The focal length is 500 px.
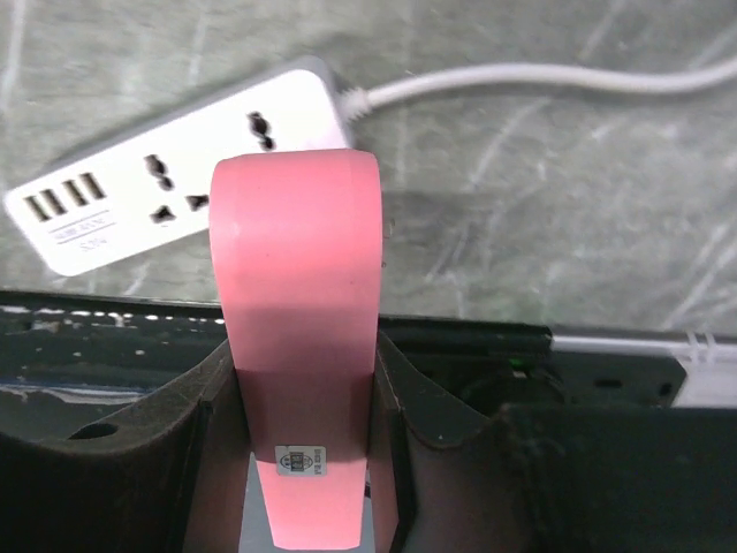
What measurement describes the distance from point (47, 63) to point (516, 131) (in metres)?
0.216

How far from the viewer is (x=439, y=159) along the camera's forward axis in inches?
9.54

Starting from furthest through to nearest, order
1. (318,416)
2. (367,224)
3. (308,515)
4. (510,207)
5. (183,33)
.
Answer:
(510,207)
(183,33)
(308,515)
(318,416)
(367,224)

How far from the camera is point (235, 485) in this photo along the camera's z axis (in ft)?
0.361

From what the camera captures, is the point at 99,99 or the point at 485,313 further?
the point at 485,313

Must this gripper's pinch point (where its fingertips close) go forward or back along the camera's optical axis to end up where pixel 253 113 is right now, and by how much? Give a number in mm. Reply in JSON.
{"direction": "forward", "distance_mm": 51}

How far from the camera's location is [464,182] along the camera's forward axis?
0.248m

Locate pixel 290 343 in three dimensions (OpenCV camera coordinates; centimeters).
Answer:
(-1.6, 1.4, 10.2)

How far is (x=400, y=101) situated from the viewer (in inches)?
8.95

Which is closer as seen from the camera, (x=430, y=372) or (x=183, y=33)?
(x=183, y=33)

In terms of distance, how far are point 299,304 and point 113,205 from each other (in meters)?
0.164

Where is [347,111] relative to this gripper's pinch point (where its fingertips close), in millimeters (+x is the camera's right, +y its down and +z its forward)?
(6, -93, 77)

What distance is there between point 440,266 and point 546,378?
9.1cm

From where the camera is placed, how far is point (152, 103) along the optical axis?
0.224 metres

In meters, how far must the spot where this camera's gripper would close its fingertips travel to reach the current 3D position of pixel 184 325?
0.171

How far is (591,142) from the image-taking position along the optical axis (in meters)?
0.240

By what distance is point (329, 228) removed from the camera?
0.285 feet

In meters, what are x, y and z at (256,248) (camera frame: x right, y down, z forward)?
(-0.020, -0.005, 0.086)

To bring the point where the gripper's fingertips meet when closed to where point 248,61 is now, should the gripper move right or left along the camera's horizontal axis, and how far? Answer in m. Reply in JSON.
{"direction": "left", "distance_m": 0.037}

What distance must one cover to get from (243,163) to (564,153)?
0.637 feet

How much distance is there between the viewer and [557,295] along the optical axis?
28.5 cm

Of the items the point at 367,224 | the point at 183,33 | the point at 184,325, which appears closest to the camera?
the point at 367,224

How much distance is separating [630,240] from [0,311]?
360 millimetres

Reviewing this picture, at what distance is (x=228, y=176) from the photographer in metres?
0.089

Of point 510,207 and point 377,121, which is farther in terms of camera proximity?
point 510,207

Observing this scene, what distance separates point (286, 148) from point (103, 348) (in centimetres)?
18.9

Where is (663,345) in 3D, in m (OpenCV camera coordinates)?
(0.172, 0.040, 0.303)
